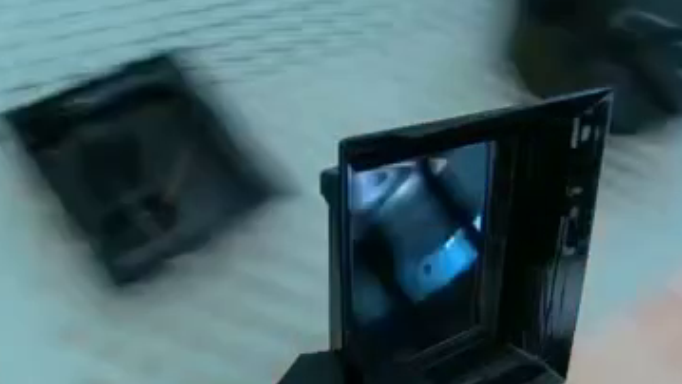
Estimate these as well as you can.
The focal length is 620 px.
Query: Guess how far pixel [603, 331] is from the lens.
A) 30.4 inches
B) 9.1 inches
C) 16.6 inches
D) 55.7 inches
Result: C
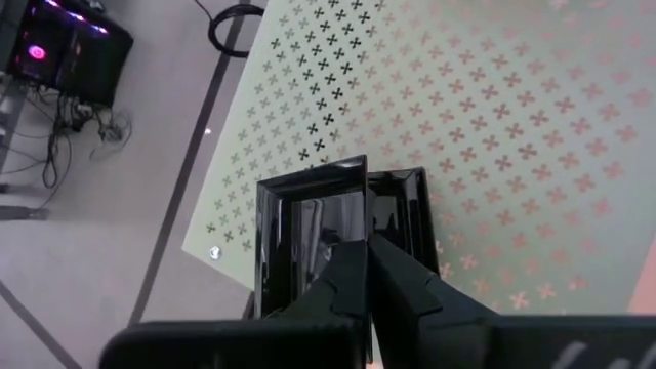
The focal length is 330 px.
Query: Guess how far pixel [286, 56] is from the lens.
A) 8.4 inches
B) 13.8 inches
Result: A
